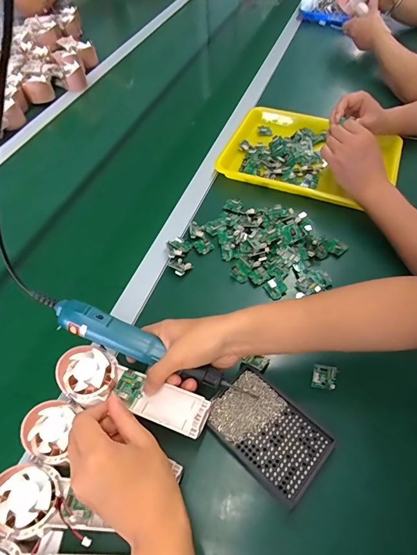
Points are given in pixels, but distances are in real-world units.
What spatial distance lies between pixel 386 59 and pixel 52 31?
3.023 feet

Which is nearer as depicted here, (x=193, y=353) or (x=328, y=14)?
(x=193, y=353)

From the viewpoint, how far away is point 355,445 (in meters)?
0.419

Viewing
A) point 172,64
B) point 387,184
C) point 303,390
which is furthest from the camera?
point 172,64

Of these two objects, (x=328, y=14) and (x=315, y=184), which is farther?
(x=328, y=14)

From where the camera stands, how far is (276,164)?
691mm

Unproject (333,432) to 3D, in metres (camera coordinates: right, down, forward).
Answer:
(0.154, 0.191, 0.429)

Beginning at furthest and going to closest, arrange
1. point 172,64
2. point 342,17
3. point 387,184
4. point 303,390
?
point 172,64, point 342,17, point 387,184, point 303,390

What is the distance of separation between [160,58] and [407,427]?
4.925ft

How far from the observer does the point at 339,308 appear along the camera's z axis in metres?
0.362

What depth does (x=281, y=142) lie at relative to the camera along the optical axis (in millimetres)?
709

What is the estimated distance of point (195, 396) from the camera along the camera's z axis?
39.2cm

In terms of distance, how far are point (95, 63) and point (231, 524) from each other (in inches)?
43.33

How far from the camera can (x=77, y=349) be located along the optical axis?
0.422 metres

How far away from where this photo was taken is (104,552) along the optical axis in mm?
340

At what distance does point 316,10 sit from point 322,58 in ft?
0.494

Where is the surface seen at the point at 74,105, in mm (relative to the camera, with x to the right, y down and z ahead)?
(-358, -465, 971)

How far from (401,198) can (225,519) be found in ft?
1.653

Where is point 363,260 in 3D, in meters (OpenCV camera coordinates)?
(0.254, -0.027, 0.565)

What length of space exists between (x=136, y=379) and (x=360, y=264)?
0.390 meters

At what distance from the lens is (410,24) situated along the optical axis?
1089 millimetres

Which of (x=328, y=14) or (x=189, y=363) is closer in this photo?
(x=189, y=363)

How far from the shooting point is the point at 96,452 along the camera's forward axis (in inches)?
11.85
